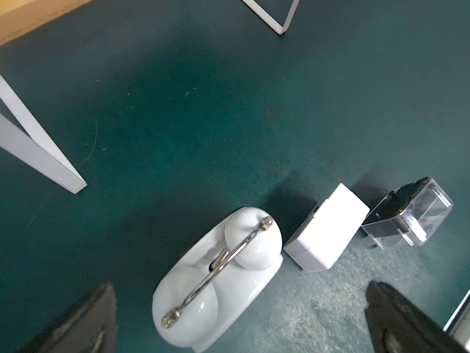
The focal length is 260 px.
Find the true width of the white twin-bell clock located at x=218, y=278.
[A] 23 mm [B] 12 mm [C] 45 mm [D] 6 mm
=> C
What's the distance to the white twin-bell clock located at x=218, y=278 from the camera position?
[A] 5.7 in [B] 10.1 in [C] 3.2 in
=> A
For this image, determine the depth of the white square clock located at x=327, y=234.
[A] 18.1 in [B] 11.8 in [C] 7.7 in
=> C
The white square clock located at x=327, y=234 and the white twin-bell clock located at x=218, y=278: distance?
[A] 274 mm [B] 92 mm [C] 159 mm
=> B
